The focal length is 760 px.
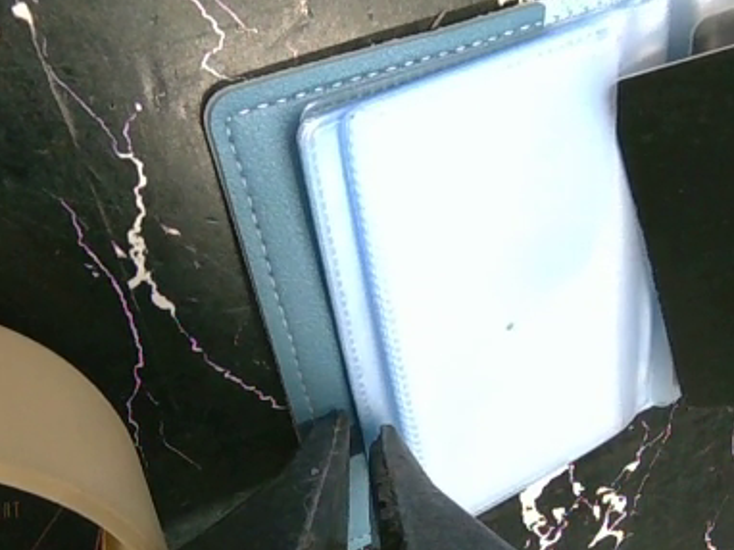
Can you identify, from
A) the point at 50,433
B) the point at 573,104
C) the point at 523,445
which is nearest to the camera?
the point at 50,433

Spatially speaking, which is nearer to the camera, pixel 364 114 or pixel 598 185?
pixel 364 114

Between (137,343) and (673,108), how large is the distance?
102mm

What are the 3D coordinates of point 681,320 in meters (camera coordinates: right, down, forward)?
(0.068, 0.010, 0.163)

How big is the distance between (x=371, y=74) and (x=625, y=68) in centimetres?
4.9

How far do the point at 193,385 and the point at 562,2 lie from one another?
91 millimetres

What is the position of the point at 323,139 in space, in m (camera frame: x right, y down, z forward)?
(-0.007, -0.020, 0.117)

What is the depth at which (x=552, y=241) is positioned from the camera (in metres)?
0.143

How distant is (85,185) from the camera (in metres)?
0.112

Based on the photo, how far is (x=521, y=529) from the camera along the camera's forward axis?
0.191 metres

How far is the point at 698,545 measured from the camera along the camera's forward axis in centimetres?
23.4

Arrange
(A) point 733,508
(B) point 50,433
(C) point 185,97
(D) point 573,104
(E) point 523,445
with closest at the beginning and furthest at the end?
(B) point 50,433 < (C) point 185,97 < (D) point 573,104 < (E) point 523,445 < (A) point 733,508

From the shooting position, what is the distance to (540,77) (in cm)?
13.0

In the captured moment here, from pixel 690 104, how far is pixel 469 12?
4.3cm

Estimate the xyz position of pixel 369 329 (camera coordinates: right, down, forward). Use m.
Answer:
(0.001, 0.010, 0.134)

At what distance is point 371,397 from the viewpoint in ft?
0.462

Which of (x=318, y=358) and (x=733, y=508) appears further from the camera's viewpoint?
(x=733, y=508)

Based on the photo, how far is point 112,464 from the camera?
0.099 m

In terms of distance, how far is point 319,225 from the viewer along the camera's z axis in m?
0.122

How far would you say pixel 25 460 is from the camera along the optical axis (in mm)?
83

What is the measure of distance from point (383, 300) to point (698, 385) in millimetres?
87

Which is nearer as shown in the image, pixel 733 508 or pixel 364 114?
pixel 364 114

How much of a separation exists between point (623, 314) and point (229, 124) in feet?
0.304
